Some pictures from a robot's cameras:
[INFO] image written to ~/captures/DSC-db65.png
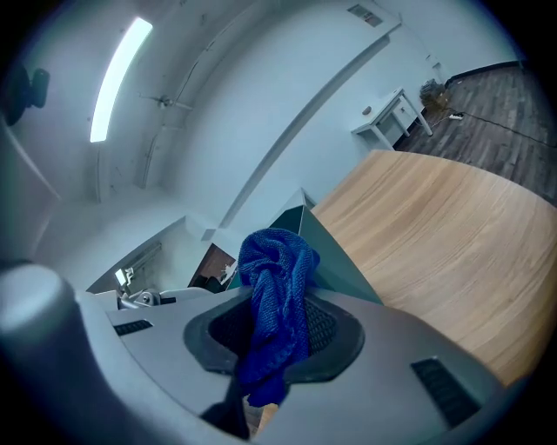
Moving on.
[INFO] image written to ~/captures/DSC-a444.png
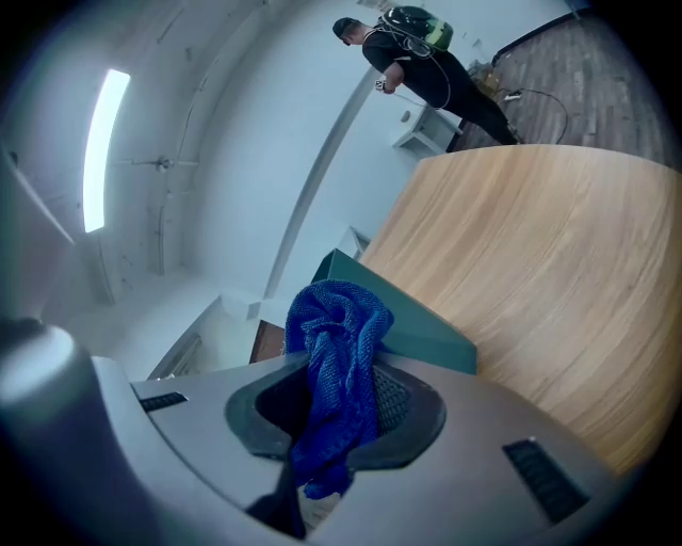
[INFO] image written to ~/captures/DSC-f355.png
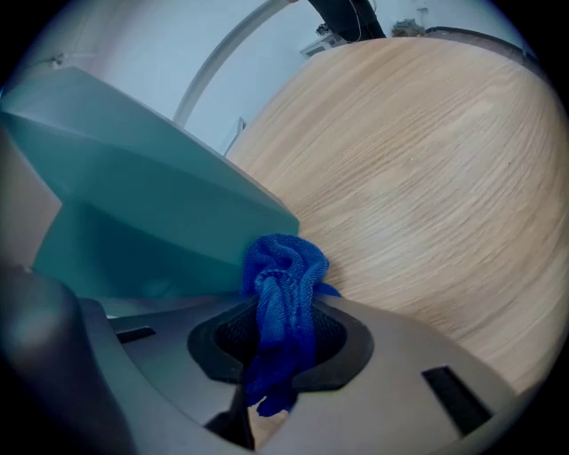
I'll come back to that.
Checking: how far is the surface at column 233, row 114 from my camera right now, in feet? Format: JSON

{"answer_ft": 4.7}

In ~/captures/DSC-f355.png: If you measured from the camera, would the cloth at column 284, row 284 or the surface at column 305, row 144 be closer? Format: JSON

{"answer": "cloth at column 284, row 284"}

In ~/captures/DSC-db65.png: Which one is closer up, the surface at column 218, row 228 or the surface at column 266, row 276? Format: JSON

{"answer": "surface at column 266, row 276"}

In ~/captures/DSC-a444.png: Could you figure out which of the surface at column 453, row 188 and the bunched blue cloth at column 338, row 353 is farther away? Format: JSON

{"answer": "surface at column 453, row 188"}

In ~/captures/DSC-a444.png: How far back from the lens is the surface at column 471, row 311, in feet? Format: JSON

{"answer_ft": 0.8}

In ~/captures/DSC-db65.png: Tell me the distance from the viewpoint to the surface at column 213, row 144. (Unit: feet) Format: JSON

{"answer_ft": 6.3}

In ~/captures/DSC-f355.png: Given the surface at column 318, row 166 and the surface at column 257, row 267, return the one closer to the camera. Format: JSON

{"answer": "surface at column 257, row 267"}

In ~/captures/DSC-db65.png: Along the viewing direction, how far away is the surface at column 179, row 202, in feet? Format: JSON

{"answer_ft": 8.1}

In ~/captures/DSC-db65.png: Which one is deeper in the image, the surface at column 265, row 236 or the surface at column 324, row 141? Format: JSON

{"answer": "surface at column 324, row 141"}

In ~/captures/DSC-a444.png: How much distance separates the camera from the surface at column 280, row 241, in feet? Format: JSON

{"answer_ft": 7.1}

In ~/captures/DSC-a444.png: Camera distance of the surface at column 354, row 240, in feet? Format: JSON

{"answer_ft": 4.9}

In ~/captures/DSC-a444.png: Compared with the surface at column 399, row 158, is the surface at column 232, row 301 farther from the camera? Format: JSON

{"answer": true}

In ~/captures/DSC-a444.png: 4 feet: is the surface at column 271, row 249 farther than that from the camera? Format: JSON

{"answer": true}

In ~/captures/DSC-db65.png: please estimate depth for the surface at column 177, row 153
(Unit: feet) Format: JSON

{"answer_ft": 6.7}

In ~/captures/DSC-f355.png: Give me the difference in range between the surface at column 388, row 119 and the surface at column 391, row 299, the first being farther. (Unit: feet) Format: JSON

{"answer_ft": 0.1}

